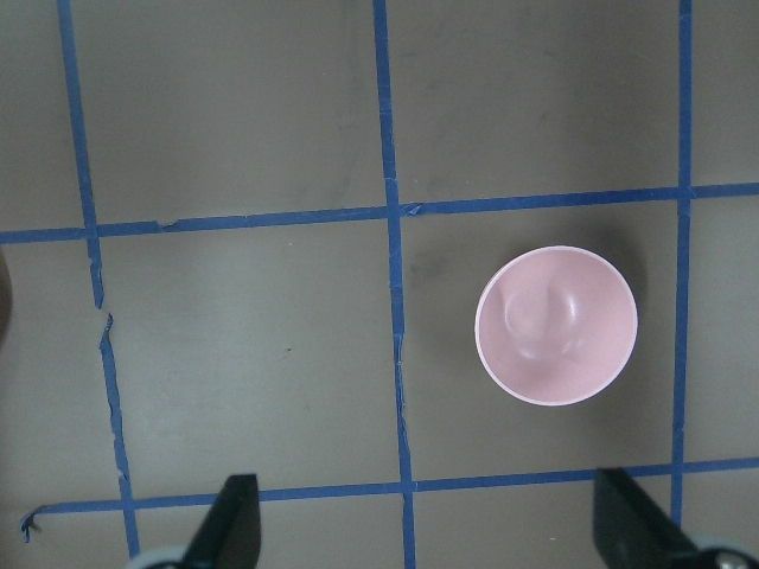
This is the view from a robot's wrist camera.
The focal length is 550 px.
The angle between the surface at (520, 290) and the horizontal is 4 degrees.
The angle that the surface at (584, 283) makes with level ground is 62 degrees.
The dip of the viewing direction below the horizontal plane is 82 degrees.
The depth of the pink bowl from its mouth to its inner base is 52 mm.
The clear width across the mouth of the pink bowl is 111 mm.
